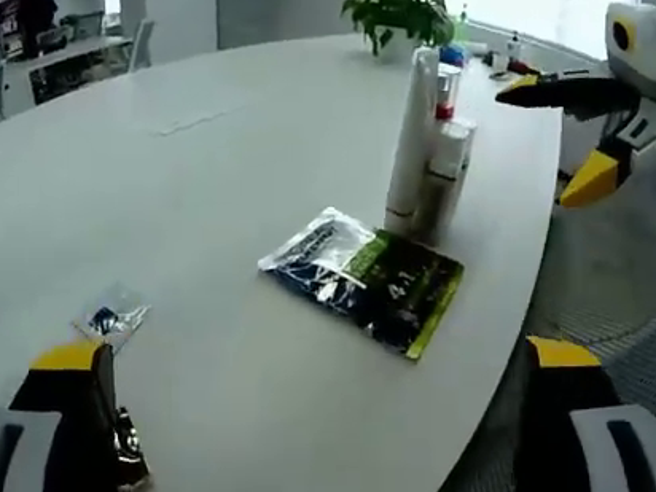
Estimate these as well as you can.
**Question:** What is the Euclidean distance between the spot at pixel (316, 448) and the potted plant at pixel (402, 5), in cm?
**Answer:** 111.8cm.

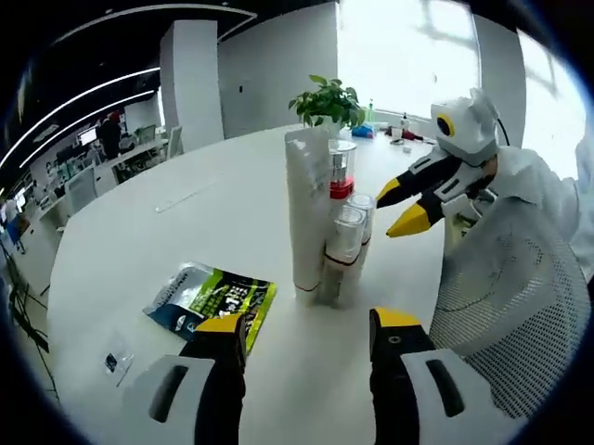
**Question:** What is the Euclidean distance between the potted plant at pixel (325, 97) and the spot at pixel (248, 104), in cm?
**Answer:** 266.6cm.

